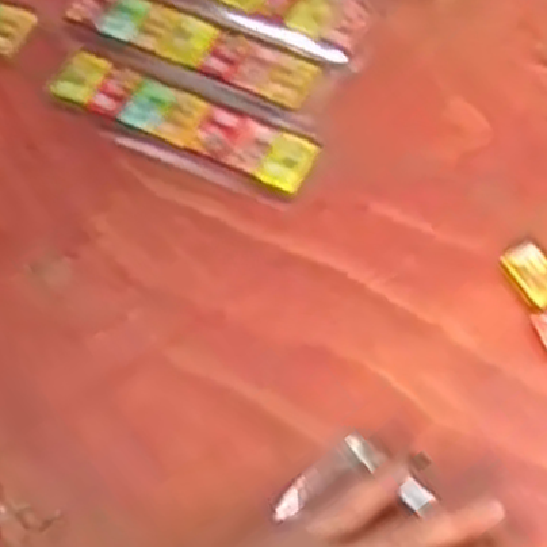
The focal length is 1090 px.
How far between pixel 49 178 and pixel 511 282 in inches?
7.91

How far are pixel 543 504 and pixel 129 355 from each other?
16.8cm

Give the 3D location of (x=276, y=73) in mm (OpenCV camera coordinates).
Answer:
(2, -87, 479)

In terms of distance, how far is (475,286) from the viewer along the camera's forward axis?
0.436m

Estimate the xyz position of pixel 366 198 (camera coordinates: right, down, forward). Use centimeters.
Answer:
(3.9, -3.1, 45.5)

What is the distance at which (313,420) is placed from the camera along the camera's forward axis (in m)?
0.420

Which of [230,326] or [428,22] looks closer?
[230,326]

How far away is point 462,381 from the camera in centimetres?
42.3

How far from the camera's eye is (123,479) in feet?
1.324

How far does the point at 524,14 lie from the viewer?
49.7 cm

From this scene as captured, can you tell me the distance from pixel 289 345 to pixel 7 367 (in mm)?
110

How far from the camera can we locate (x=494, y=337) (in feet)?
1.400

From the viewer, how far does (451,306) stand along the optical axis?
17.15 inches

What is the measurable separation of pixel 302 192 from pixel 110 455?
13.4cm

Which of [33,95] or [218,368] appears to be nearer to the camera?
[218,368]

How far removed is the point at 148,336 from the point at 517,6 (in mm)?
230

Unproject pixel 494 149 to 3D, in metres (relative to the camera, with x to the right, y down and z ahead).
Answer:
(0.095, -0.053, 0.461)

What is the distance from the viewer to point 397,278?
0.441 metres

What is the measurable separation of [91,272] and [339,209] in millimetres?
106

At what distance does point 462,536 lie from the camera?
1.202 ft

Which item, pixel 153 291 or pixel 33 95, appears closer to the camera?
pixel 153 291
